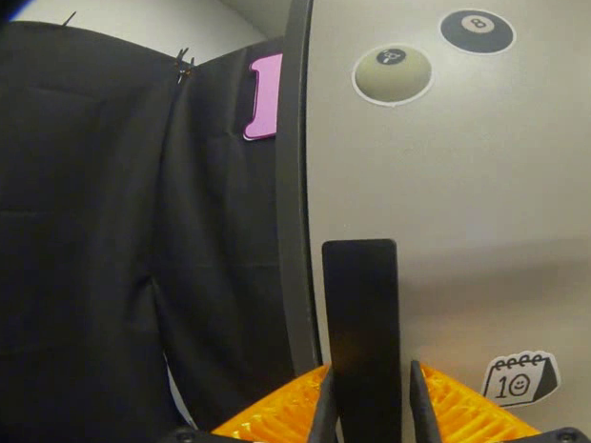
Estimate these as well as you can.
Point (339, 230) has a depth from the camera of 15cm.
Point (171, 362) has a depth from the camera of 74cm.
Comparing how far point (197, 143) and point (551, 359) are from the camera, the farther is point (197, 143).
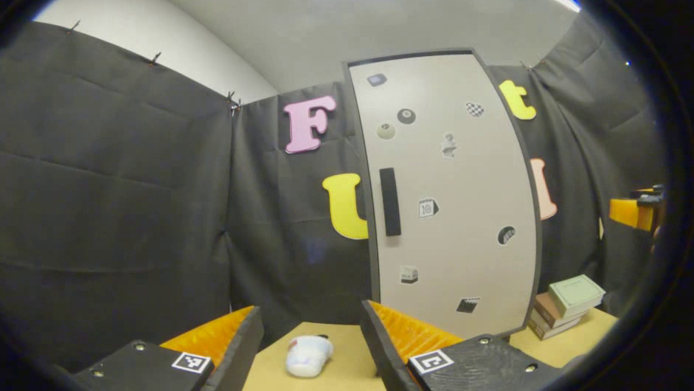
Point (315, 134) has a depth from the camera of 110cm.
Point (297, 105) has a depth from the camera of 117cm.
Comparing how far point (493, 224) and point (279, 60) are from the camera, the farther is point (279, 60).
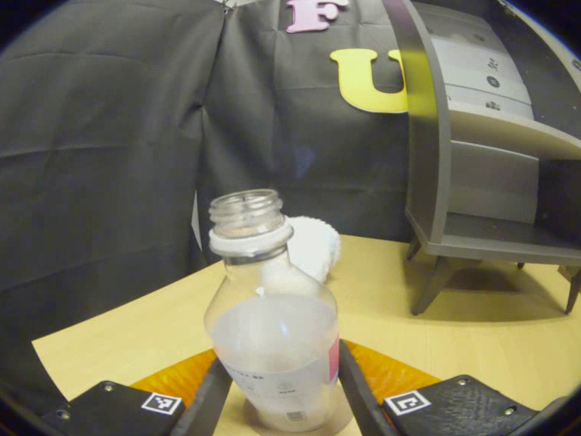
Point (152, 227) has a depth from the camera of 73cm.
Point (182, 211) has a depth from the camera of 84cm.
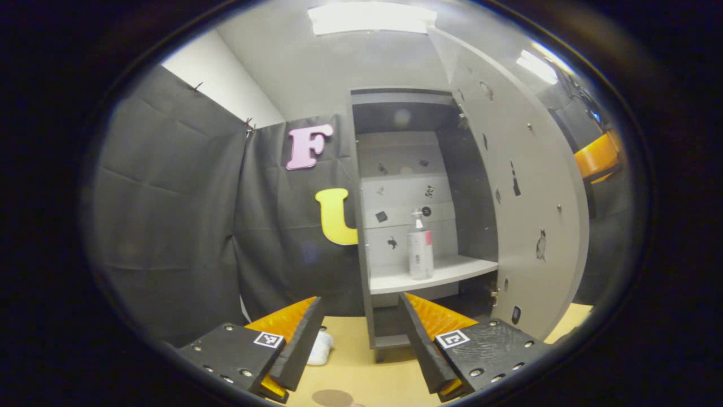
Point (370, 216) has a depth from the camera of 71cm.
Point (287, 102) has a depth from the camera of 214cm.
